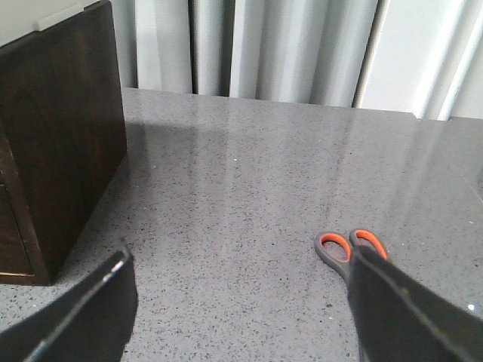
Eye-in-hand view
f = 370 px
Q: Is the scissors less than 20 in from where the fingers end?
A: Yep.
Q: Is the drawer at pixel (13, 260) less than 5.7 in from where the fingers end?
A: Nope.
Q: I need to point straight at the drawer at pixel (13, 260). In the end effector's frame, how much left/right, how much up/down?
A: 7.8 in to the left, 4.4 in down.
